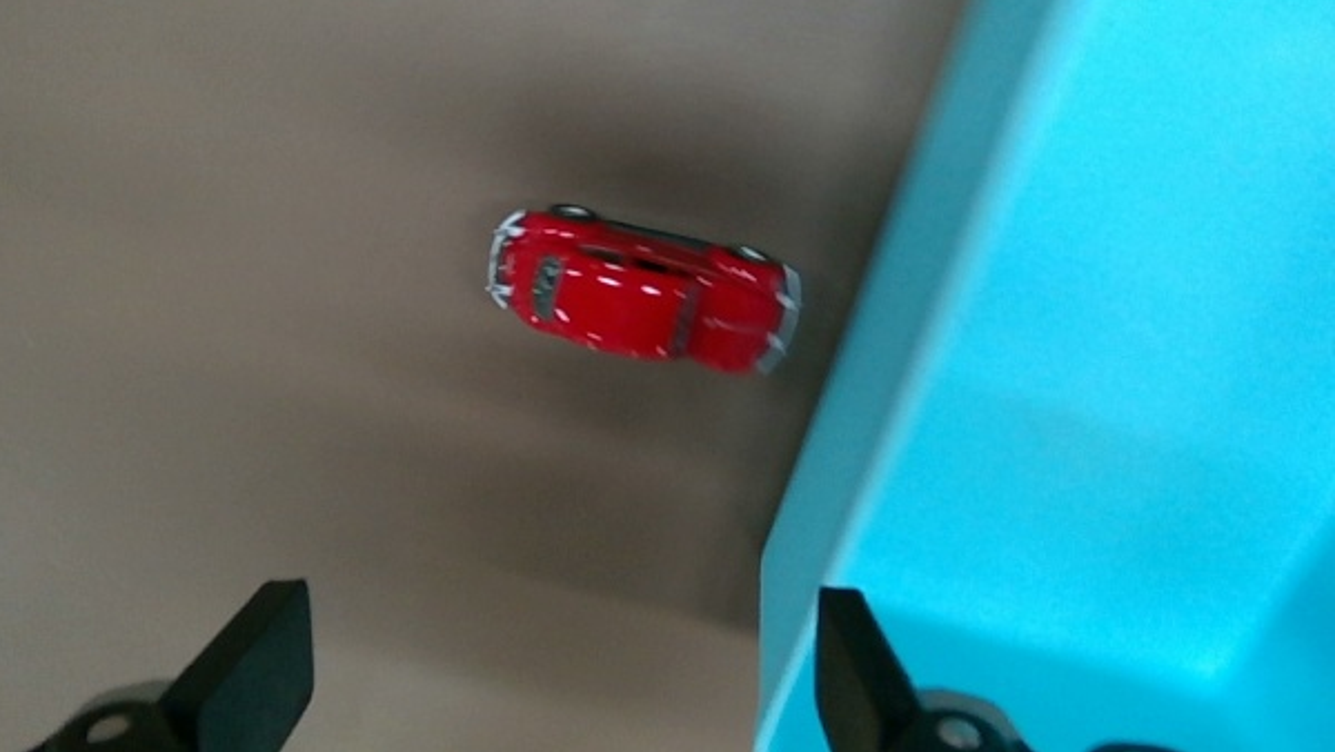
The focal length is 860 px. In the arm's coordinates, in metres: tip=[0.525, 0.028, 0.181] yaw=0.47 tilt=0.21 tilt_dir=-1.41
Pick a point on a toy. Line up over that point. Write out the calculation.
Toy: pixel (610, 285)
Going straight down, the gripper lands at: (619, 337)
Gap right in the image ≈ -0.002 m
Gap up in the image ≈ 0.019 m
Image right, in the arm's axes = (cos(yaw), sin(yaw)) = (cos(0.47), sin(0.47)) = (0.892, 0.453)
Image up, in the arm's axes = (-sin(yaw), cos(yaw)) = (-0.453, 0.892)
Move = gap right × image right + gap up × image up = -0.002 × (0.892, 0.453) + 0.019 × (-0.453, 0.892) = (-0.010, 0.016) m
Target = tip + move = (0.525, 0.028) + (-0.010, 0.016) = (0.515, 0.044) m
Length of the move = √((-0.010)² + 0.016²) = 0.019 m
Lined up before the move (within 0.02 m)? 0.019 < 0.02, so yes
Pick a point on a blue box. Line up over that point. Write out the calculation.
Blue box: pixel (1064, 468)
Going straight down, the gripper lands at: (619, 337)
Gap right in the image ≈ 0.181 m
Gap up in the image ≈ -0.072 m
Image right, in the arm's axes = (cos(yaw), sin(yaw)) = (cos(0.47), sin(0.47)) = (0.892, 0.453)
Image up, in the arm's axes = (-sin(yaw), cos(yaw)) = (-0.453, 0.892)
Move = gap right × image right + gap up × image up = 0.181 × (0.892, 0.453) + (-0.072) × (-0.453, 0.892) = (0.194, 0.018) m
Target = tip + move = (0.525, 0.028) + (0.194, 0.018) = (0.719, 0.046) m
Length of the move = √(0.194² + 0.018²) = 0.195 m
Lined up before the move (within 0.02 m)? 0.195 ≥ 0.02, so no
